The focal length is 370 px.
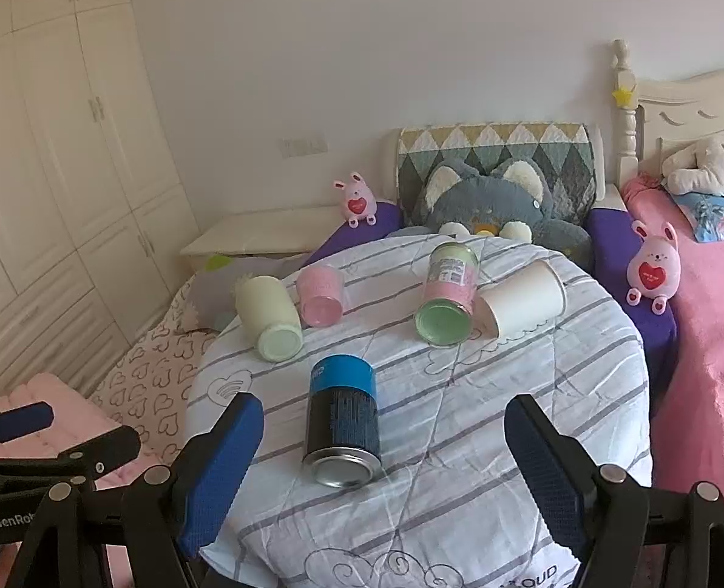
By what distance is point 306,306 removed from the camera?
0.49 metres

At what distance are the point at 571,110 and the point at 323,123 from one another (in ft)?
3.25

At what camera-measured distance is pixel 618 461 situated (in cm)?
24.9

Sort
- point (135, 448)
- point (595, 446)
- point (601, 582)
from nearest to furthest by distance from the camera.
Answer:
1. point (601, 582)
2. point (135, 448)
3. point (595, 446)

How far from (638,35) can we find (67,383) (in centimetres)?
279.6

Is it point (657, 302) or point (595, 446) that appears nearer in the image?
point (595, 446)

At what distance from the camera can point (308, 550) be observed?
9.99 inches

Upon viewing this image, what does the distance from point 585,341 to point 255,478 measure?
0.38 m

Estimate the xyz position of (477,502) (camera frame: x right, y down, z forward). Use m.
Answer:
(0.089, 0.163, 0.251)

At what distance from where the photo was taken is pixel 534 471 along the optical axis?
8.7 cm

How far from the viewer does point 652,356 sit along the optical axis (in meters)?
0.53

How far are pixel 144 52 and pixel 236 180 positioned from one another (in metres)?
1.05

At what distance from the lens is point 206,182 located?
1.95 m

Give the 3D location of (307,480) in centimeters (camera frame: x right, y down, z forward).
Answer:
(-5.2, 17.0, 31.0)

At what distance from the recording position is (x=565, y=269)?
487 mm

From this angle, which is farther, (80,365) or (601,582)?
(80,365)

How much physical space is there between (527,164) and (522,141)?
119mm

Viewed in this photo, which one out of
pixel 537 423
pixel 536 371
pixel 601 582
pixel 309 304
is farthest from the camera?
pixel 309 304

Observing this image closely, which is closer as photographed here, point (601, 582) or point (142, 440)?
point (601, 582)

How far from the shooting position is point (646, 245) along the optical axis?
0.56m

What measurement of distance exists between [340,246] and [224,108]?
3.787 feet

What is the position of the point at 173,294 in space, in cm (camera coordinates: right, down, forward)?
(-114.0, -0.1, 206.3)

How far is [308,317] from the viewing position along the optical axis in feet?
1.62
